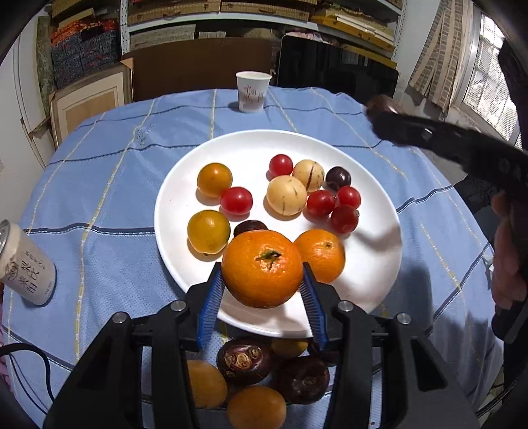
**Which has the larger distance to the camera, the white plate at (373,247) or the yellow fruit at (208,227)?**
The white plate.

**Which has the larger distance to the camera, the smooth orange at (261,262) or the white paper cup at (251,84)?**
The white paper cup.

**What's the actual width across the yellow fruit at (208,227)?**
About 3.6 cm.

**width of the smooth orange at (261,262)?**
About 4.2 cm.

